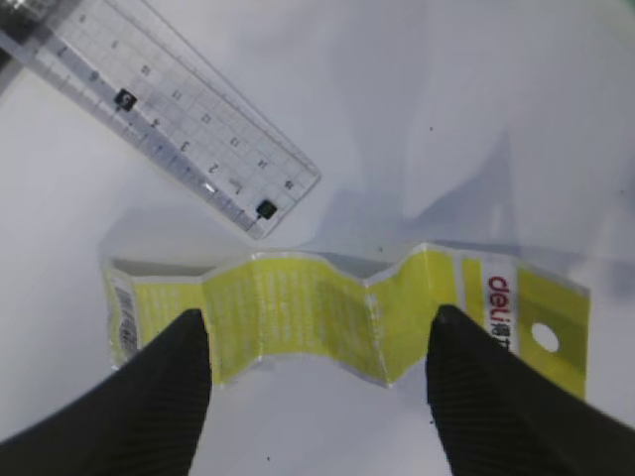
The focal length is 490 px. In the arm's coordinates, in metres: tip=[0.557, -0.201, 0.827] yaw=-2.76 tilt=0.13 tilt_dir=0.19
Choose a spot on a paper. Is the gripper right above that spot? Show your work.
Paper: at (299, 302)
Where the gripper would land: (324, 269)
Gap right in the image ≈ -0.009 m
Gap up in the image ≈ -0.014 m
Image right, in the arm's axes = (cos(yaw), sin(yaw)) = (cos(-2.76), sin(-2.76)) = (-0.928, -0.372)
Image up, in the arm's axes = (-sin(yaw), cos(yaw)) = (0.372, -0.928)
Move = gap right · image right + gap up · image up = -0.009 · (-0.928, -0.372) + (-0.014) · (0.372, -0.928) = (0.003, 0.016) m
New position = tip + move = (0.557, -0.201) + (0.003, 0.016) = (0.560, -0.185) m
Length of the move = √(0.003² + 0.016²) = 0.016 m
Lined up (within 0.02 m)? 0.016 < 0.02, so yes
